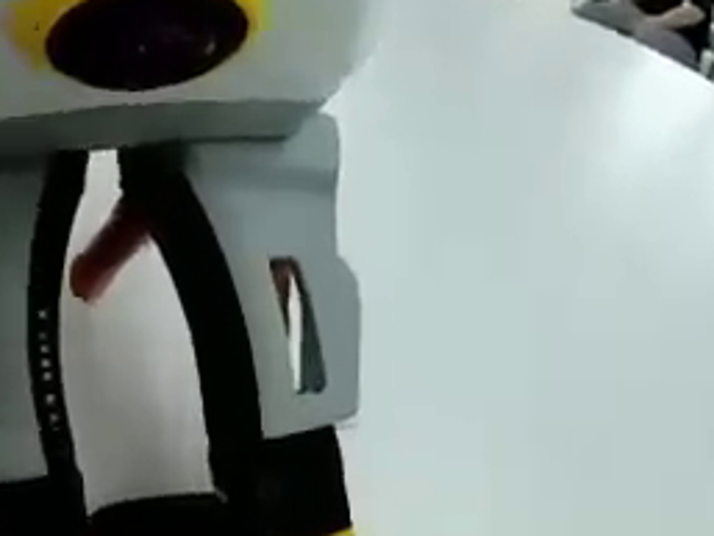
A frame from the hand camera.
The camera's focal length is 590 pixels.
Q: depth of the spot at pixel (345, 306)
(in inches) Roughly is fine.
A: Roughly 5 inches.
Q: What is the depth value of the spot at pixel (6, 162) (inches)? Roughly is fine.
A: Roughly 3 inches.
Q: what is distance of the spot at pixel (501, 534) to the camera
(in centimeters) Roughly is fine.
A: Roughly 17 centimeters.
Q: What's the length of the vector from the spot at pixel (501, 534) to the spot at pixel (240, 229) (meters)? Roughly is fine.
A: Roughly 0.13 meters.
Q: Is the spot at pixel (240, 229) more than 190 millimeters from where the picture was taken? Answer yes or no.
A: No.
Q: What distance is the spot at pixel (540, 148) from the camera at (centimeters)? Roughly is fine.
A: Roughly 38 centimeters.
